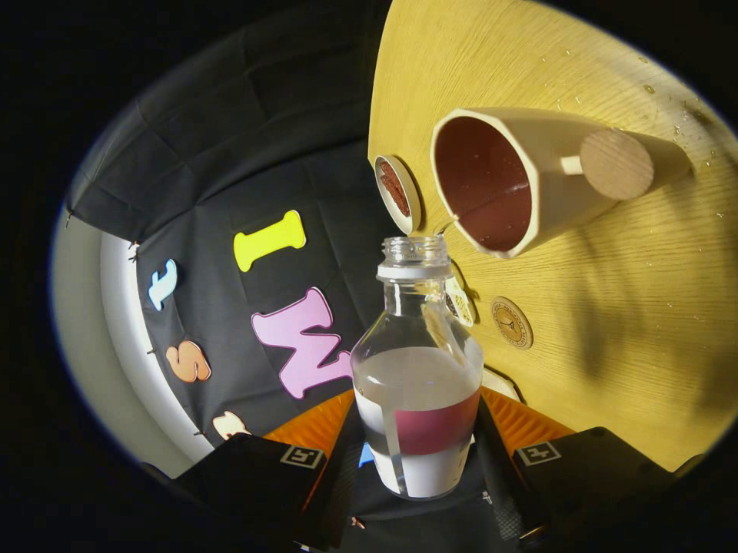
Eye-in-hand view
Estimate the camera's range to the small round wooden disc @ (512, 322). Use a full sentence.
Answer: The small round wooden disc @ (512, 322) lies at roughly 0.328 m from the camera.
Find out if the point at (280, 379) is farther than 0.4 m from the camera
Answer: yep
In the actual world, the black booth cloth @ (246, 153) is how far from the point at (249, 376)? Reply in plain English.
Answer: Straight-line distance, the black booth cloth @ (246, 153) to the point at (249, 376): 0.968 m.
Camera-to-black booth cloth @ (246, 153) range? Use a full sentence.
Answer: The camera sees the black booth cloth @ (246, 153) at a depth of 0.824 m.
What's the depth to the point at (249, 376)? Use a full sentence.
Answer: Relative to the camera, the point at (249, 376) sits at a depth of 0.784 m.
how far is it the point at (233, 220) to the small round wooden disc @ (512, 322)
Use a full sentence.
Answer: The actual distance between the point at (233, 220) and the small round wooden disc @ (512, 322) is close to 1.028 m.
distance camera the point at (277, 204)
Use a full sentence.
Answer: From the lens, the point at (277, 204) is about 0.896 m away.
